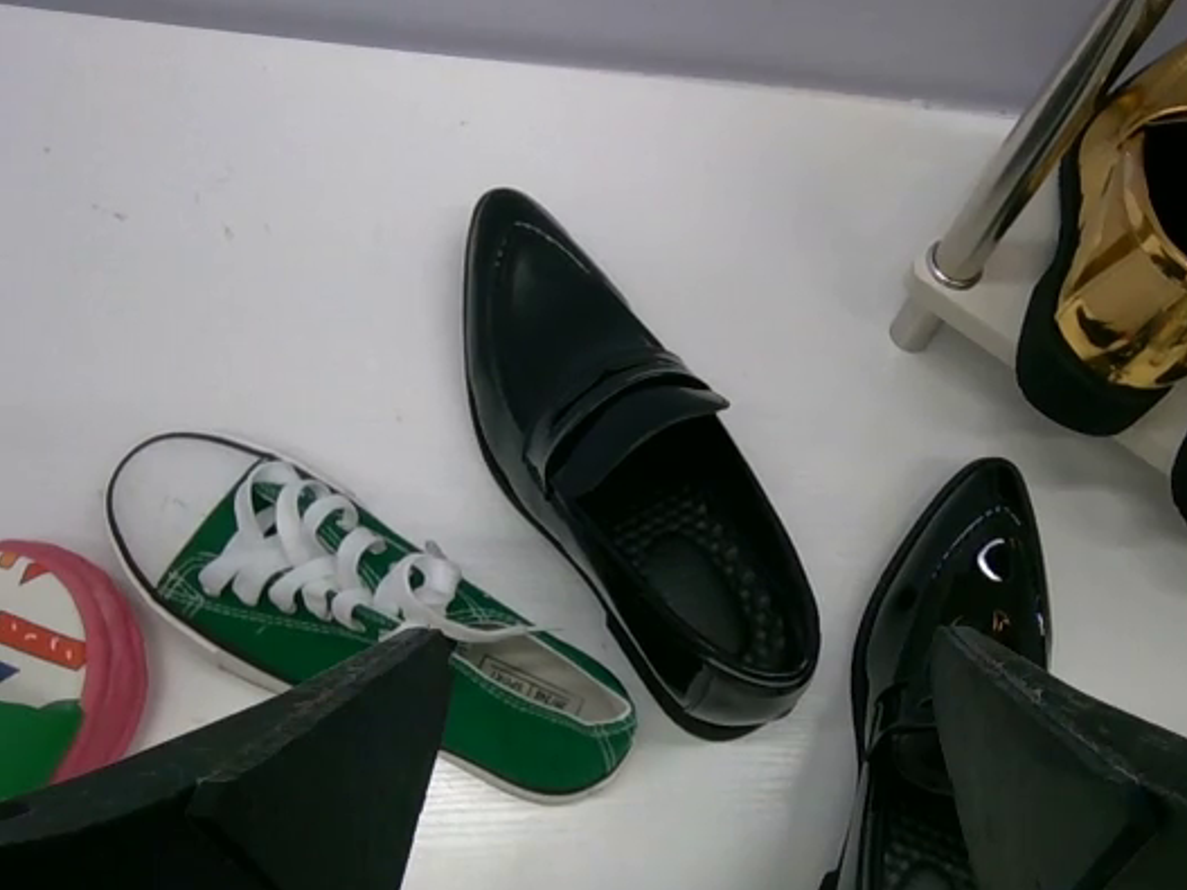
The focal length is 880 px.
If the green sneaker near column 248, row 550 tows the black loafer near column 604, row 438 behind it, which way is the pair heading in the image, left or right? Left.
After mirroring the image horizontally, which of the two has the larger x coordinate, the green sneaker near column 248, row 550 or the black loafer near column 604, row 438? The green sneaker.
